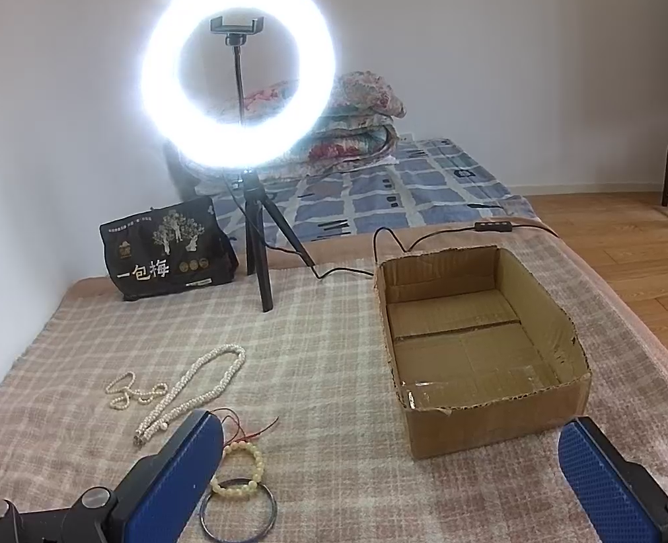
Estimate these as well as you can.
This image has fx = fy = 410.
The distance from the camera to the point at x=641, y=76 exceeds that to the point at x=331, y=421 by 104.3 cm.
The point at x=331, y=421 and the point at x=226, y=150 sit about 38.4 cm from each other.
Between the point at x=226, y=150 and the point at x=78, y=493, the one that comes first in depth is the point at x=78, y=493.
